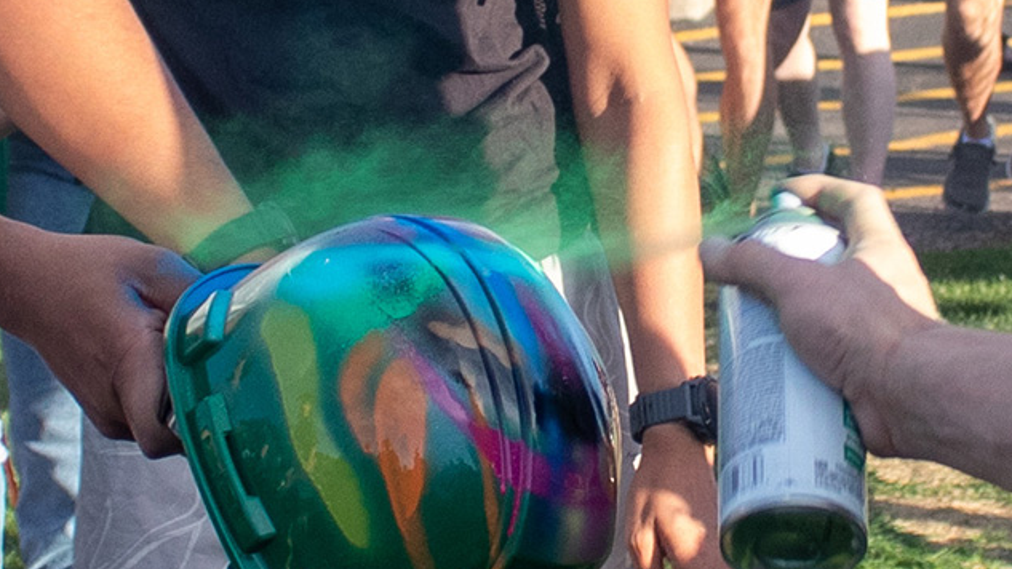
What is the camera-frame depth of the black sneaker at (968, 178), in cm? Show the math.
Edges: (975, 139), (964, 212)
True span across the view ≈ 28.4 cm
Span in the image = √((975 - 964)² + (212 - 139)²) = 74 px
Focal length ≈ 2010 px
Depth = focal length × true span / span in the image = 2010 × 28.4 / 74 = 771.4 cm
